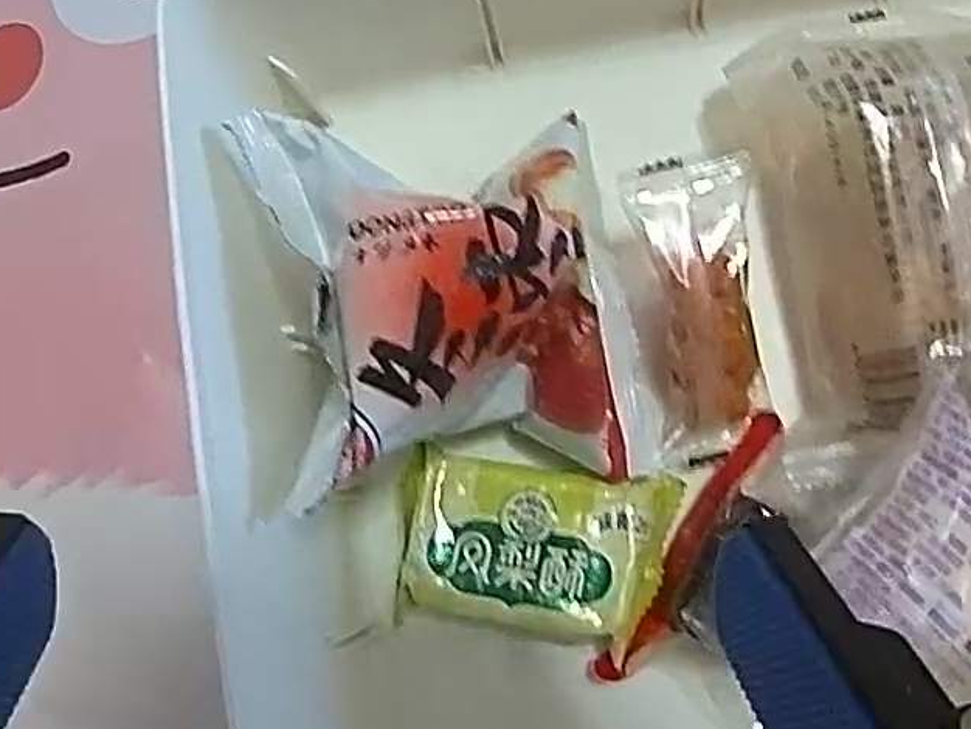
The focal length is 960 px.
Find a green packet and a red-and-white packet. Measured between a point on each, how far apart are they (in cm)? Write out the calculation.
Green packet: pixel (528, 552), depth ≈ 22.1 cm
Red-and-white packet: pixel (458, 312), depth ≈ 18.7 cm
Offset across the image ≈ 6.3 cm
Depth offset = 22.1 - 18.7 = 3.4 cm
Straight-line distance = √(offset across the image² + depth offset²) = √(6.3² + 3.4²) = 7.2 cm
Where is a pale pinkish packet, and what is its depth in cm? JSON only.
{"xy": [970, 560], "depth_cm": 16.6}
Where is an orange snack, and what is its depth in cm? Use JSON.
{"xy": [698, 297], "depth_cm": 21.7}
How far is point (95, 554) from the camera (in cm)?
26.6
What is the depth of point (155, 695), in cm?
25.3
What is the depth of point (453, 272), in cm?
18.7
